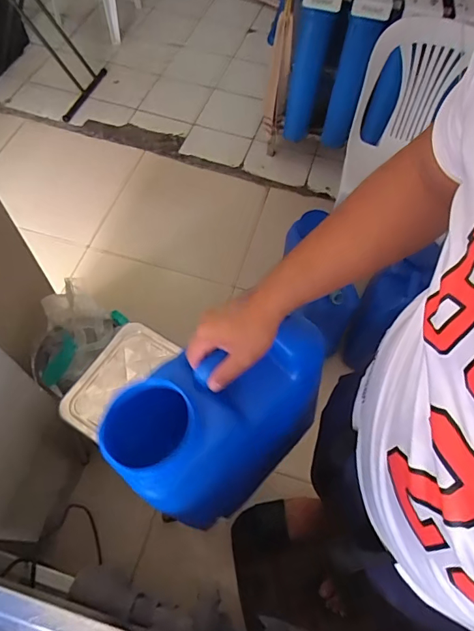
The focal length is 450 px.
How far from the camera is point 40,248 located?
181.8cm

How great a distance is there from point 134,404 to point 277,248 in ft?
4.351

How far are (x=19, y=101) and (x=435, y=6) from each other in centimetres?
183.7

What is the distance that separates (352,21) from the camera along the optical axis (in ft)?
4.385

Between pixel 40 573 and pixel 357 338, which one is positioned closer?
pixel 40 573

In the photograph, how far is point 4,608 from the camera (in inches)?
19.41

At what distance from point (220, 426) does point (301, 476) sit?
0.892 meters

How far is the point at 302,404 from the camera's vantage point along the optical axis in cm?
74.1

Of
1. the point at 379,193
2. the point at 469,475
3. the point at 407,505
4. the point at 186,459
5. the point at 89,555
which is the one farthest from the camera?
the point at 89,555

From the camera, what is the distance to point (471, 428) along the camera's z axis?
27.3 centimetres

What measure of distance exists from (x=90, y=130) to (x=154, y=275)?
836mm

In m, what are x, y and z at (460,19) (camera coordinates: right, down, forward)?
(0.643, -0.852, 1.244)

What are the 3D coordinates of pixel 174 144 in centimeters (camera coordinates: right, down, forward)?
(-29.4, -80.2, 208.3)

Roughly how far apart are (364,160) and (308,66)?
1.297ft

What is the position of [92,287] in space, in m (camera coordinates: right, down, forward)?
(-0.562, -0.112, 1.774)

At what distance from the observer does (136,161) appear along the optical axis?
2.010 m

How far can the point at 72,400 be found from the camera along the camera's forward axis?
105.4 cm

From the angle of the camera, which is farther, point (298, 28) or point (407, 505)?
point (298, 28)

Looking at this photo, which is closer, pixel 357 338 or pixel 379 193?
pixel 379 193

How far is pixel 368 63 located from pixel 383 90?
0.099m

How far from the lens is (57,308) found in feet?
4.146

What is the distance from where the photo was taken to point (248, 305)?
0.549 metres

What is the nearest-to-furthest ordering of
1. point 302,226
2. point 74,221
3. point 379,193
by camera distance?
point 379,193
point 302,226
point 74,221
